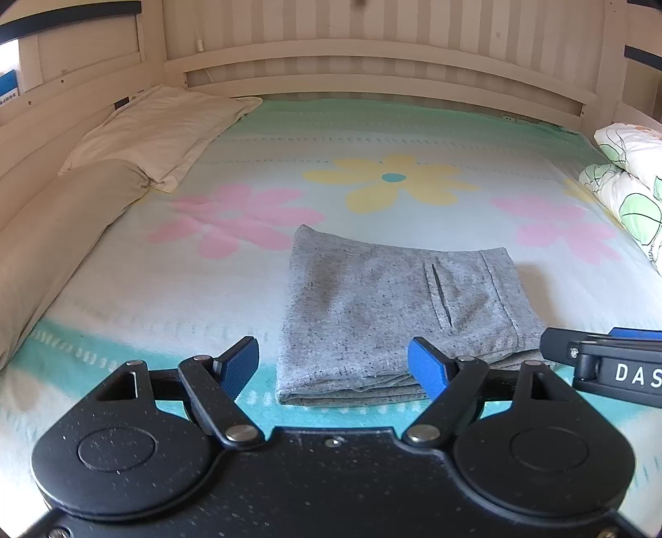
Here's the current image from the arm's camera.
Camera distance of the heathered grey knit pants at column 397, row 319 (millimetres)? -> 297
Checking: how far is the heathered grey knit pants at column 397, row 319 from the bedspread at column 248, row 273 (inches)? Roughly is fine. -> 8
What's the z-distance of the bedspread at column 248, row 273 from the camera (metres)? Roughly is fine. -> 0.41
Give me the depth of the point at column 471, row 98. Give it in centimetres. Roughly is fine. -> 95
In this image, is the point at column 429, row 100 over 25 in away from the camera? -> Yes.
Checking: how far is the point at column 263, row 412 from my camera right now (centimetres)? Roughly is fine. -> 27
